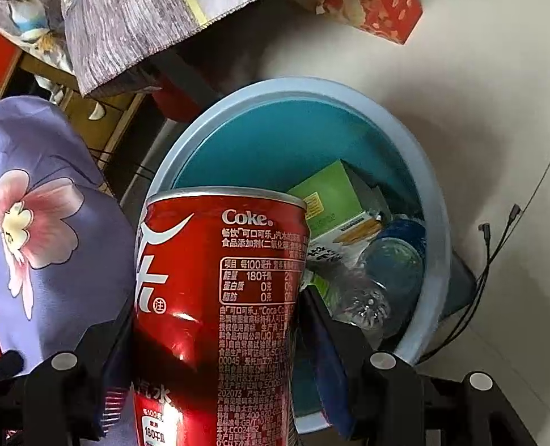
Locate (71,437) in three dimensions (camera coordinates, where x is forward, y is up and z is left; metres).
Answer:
(0.050, -0.043, 0.037)

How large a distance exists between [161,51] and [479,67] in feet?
1.900

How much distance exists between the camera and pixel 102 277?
25.1cm

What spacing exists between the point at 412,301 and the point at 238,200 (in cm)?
21.8

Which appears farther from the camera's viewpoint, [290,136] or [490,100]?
[490,100]

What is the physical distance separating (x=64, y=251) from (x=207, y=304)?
0.747ft

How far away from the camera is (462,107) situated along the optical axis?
550 millimetres

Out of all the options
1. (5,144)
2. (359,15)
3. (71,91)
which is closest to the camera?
(5,144)

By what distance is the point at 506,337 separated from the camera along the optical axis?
457mm

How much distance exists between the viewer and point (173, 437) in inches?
3.15

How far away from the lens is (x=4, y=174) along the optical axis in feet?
0.980

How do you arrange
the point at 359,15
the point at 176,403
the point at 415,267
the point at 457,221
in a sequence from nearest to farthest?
the point at 176,403
the point at 415,267
the point at 457,221
the point at 359,15

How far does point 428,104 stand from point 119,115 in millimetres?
755

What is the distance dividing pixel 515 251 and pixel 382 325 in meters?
0.375

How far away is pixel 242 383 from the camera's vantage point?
0.278ft

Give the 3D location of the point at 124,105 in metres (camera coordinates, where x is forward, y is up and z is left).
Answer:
(0.826, 0.314, 0.393)

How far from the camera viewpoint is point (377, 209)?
1.063ft

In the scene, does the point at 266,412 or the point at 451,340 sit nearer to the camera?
the point at 266,412

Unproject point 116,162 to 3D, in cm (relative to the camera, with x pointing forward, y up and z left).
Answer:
(95.1, 18.1, 46.9)

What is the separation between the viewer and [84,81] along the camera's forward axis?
0.404 m

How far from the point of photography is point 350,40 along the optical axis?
69.4 cm

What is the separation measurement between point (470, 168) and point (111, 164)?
926 mm

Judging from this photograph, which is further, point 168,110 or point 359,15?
point 168,110
